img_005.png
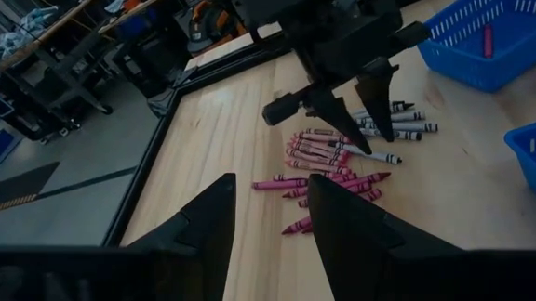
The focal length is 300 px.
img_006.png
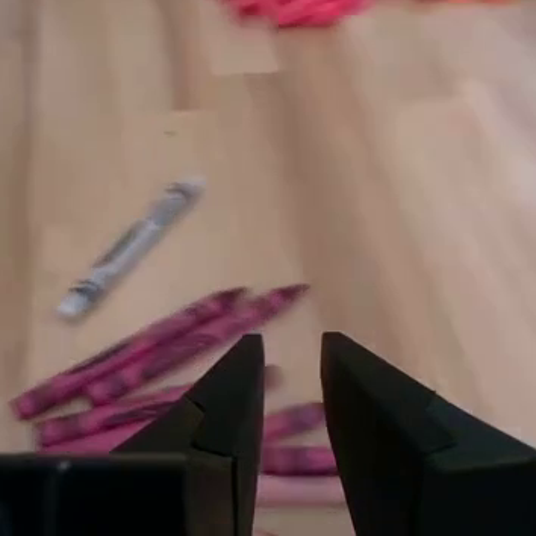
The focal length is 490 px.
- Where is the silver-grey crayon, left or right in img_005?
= right
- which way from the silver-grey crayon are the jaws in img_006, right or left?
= right
